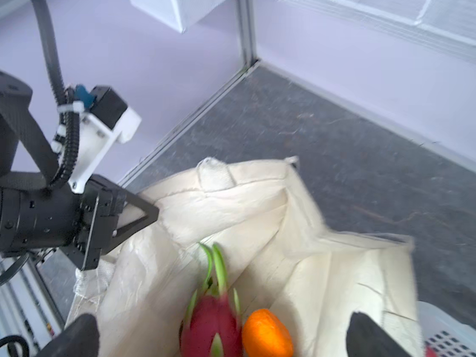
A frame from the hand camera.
How far in the gripper's pointing direction does the dragon fruit lie beyond the fingertips, in inches? Digits only.
7.0
is the gripper right of the orange
(yes/no)
No
Robot, how far forward along the approach axis is the orange from your fingertips, in inches? Digits only.
6.9
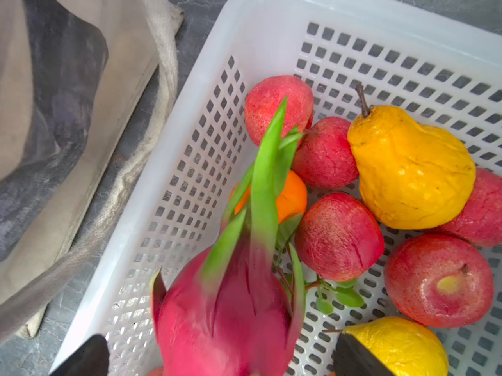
How far in the gripper's pointing direction does the yellow pear at <409, 164> lie beyond the fingertips, in inches? Digits only.
3.6
is the gripper right of the yellow pear at <409, 164>
(yes/no)
No
